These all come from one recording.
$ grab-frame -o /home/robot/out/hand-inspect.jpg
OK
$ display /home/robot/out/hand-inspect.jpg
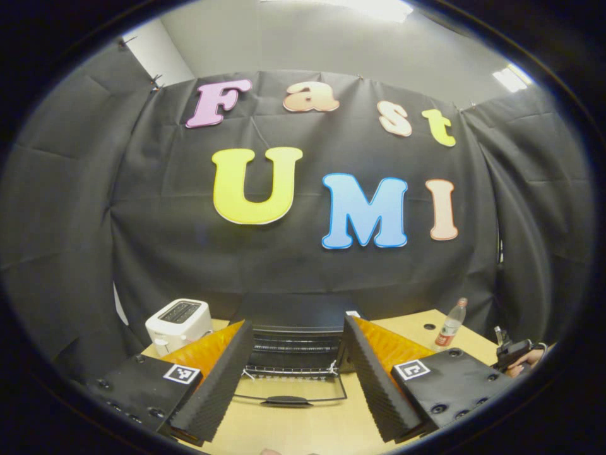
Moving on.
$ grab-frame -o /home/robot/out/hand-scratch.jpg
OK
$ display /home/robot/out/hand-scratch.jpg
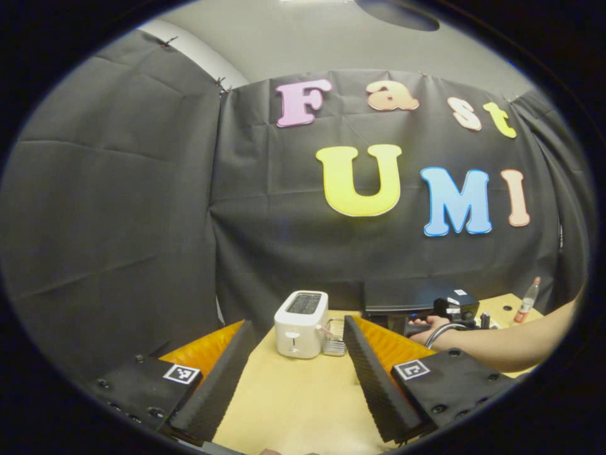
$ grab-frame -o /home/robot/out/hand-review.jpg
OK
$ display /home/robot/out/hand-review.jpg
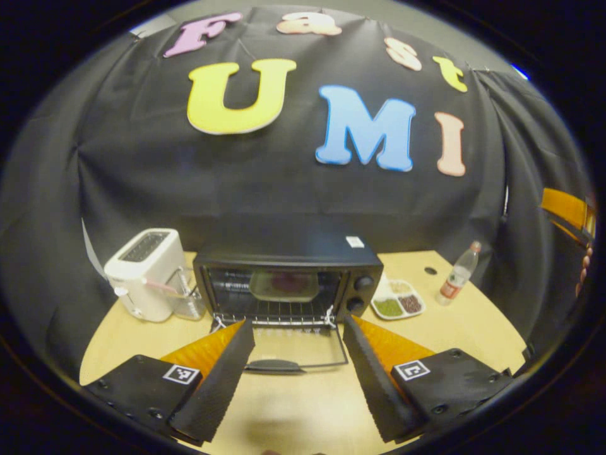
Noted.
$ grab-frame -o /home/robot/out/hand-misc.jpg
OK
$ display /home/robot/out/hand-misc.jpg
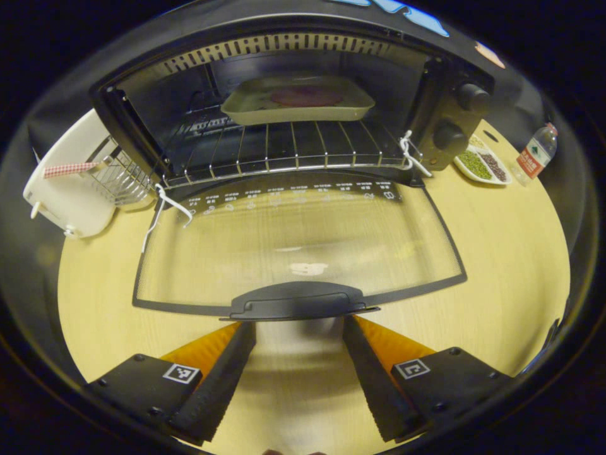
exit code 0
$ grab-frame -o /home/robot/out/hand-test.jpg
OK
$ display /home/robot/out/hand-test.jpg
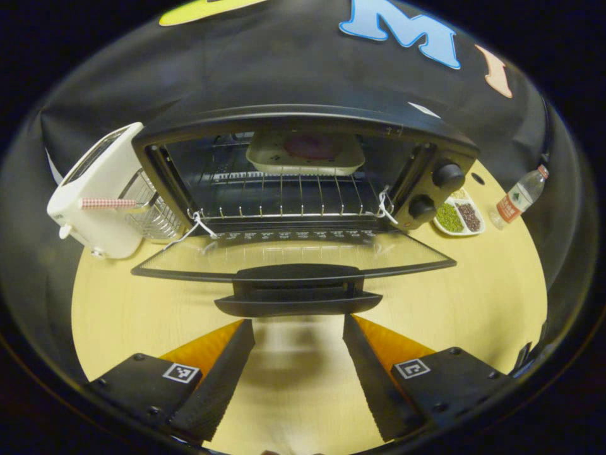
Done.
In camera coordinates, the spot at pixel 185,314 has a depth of 20.2 cm.
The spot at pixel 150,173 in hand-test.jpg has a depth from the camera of 15.0 cm.
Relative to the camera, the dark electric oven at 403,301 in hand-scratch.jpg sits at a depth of 46.8 cm.
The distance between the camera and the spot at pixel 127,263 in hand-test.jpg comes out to 24.0 cm.
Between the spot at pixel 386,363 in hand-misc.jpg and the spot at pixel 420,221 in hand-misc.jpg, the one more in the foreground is the spot at pixel 386,363 in hand-misc.jpg.
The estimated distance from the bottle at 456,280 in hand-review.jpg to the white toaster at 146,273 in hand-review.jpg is 74.0 cm.
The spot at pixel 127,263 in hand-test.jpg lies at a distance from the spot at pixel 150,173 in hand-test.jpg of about 21.4 cm.
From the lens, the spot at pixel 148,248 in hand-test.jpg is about 26.1 cm away.
